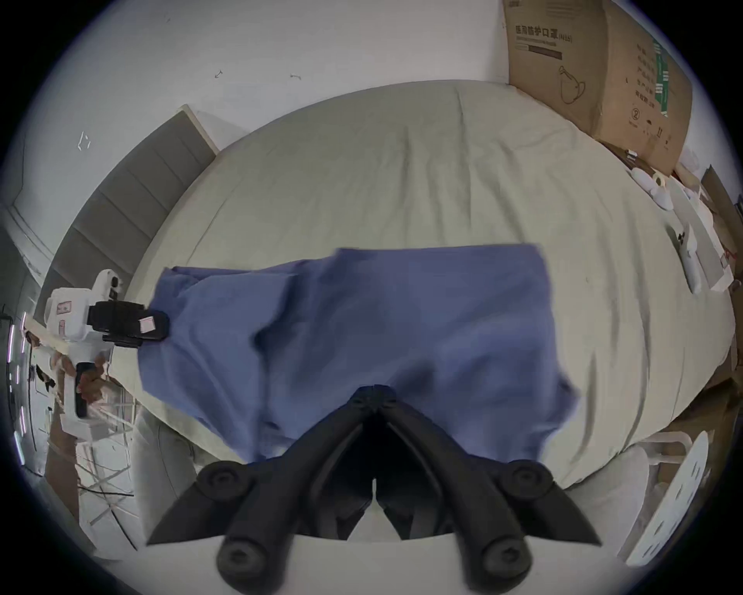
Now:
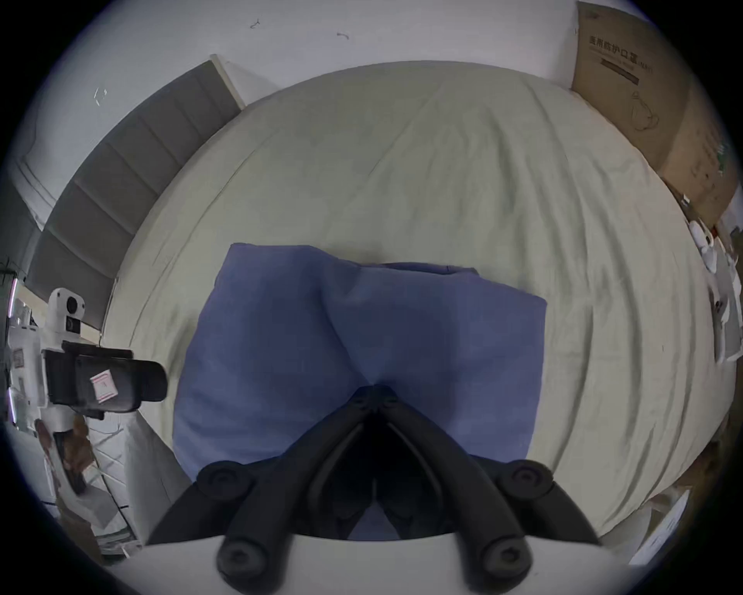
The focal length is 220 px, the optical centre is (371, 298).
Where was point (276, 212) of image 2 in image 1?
[246, 240]
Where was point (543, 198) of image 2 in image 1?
[432, 190]
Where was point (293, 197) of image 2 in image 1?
[257, 228]
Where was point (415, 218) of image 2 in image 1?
[331, 228]
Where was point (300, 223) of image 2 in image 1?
[261, 245]
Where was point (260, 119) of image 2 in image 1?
[232, 164]
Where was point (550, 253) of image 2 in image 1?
[431, 229]
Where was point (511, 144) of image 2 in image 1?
[416, 154]
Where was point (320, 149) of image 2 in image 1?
[275, 189]
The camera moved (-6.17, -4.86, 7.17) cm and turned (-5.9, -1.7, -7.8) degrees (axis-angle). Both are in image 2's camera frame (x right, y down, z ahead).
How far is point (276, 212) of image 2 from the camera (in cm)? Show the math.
Match in image 1: (246, 240)
Lens distortion: too large to triangulate
Estimated depth ≈ 21.2 cm
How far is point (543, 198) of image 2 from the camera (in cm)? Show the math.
Match in image 1: (432, 190)
Lens distortion: too large to triangulate
Estimated depth ≈ 15.2 cm
